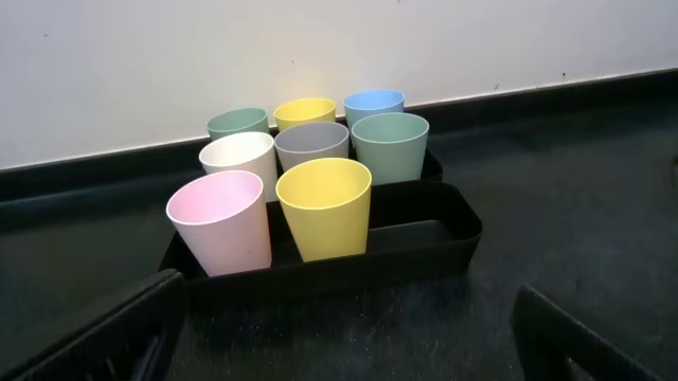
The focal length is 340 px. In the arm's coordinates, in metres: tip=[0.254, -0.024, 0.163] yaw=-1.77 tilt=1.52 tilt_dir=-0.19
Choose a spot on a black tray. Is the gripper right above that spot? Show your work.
Black tray: at (425, 222)
Going straight down, the gripper lands: below the picture
Gap right in the picture ≈ 0.063 m
Gap up in the picture ≈ 0.217 m
Picture right, in the arm's axes = (cos(yaw), sin(yaw)) = (cos(-1.77), sin(-1.77)) = (-0.198, -0.980)
Picture up, in the arm's axes = (-sin(yaw), cos(yaw)) = (0.980, -0.198)
Move = gap right × picture right + gap up × picture up = 0.063 × (-0.198, -0.980) + 0.217 × (0.980, -0.198) = (0.200, -0.105) m
Goal = tip + move = (0.254, -0.024) + (0.200, -0.105) = (0.454, -0.129) m
Distance to move = √(0.200² + (-0.105)²) = 0.226 m
Lined up (within 0.02 m)? 0.226 ≥ 0.02, so no
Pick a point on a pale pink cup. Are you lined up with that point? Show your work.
Pale pink cup: at (217, 205)
Going straight down, the gripper lands: below the picture
Gap right in the picture ≈ -0.119 m
Gap up in the picture ≈ 0.179 m
Picture right, in the arm's axes = (cos(yaw), sin(yaw)) = (cos(-1.77), sin(-1.77)) = (-0.198, -0.980)
Picture up, in the arm's axes = (-sin(yaw), cos(yaw)) = (0.980, -0.198)
Move = gap right × picture right + gap up × picture up = -0.119 × (-0.198, -0.980) + 0.179 × (0.980, -0.198) = (0.199, 0.081) m
Goal = tip + move = (0.254, -0.024) + (0.199, 0.081) = (0.453, 0.057) m
Distance to move = √(0.199² + 0.081²) = 0.215 m
Lined up (within 0.02 m)? 0.215 ≥ 0.02, so no
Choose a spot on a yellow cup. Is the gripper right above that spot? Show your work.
Yellow cup: at (323, 188)
Going straight down, the gripper lands: below the picture
Gap right in the picture ≈ -0.027 m
Gap up in the picture ≈ 0.189 m
Picture right, in the arm's axes = (cos(yaw), sin(yaw)) = (cos(-1.77), sin(-1.77)) = (-0.198, -0.980)
Picture up, in the arm's axes = (-sin(yaw), cos(yaw)) = (0.980, -0.198)
Move = gap right × picture right + gap up × picture up = -0.027 × (-0.198, -0.980) + 0.189 × (0.980, -0.198) = (0.191, -0.011) m
Goal = tip + move = (0.254, -0.024) + (0.191, -0.011) = (0.445, -0.035) m
Distance to move = √(0.191² + (-0.011)²) = 0.191 m
Lined up (within 0.02 m)? 0.191 ≥ 0.02, so no
